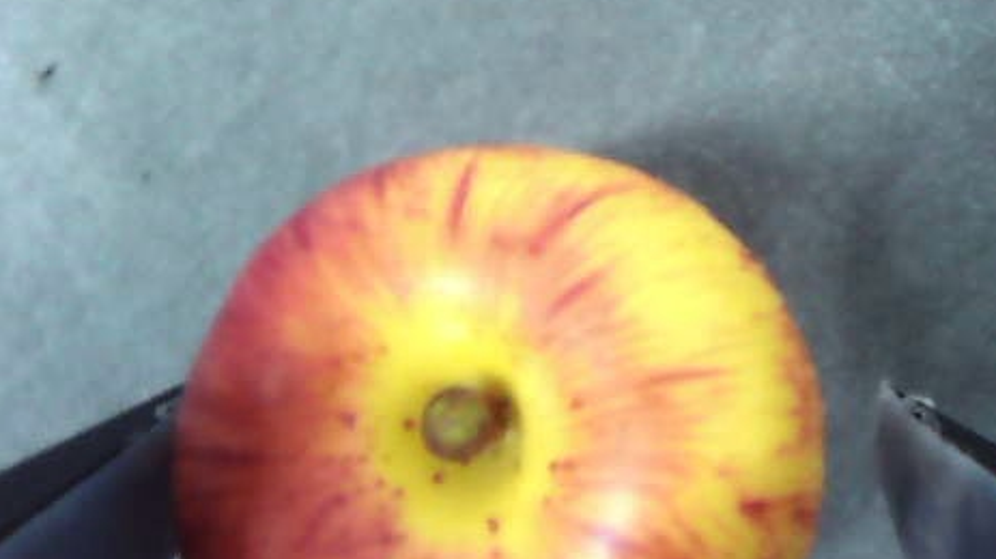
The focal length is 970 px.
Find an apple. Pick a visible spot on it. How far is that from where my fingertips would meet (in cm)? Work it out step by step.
Where the fingertips would meet: at (562, 409), depth ≈ 13.4 cm
Apple: at (500, 413), depth ≈ 9.0 cm
Forward = object depth − fingertip depth = 9.0 − 13.4 = -4.4 cm
Right of the fingertips ≈ -0.6 cm
Down from the fingertips ≈ -0.8 cm
Straight-line distance = √(forward² + right² + down²) = √((-4.4)² + (-0.6)² + (-0.8)²) = 4.5 cm
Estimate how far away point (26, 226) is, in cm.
17.0
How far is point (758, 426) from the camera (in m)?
0.088
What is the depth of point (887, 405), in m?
0.120
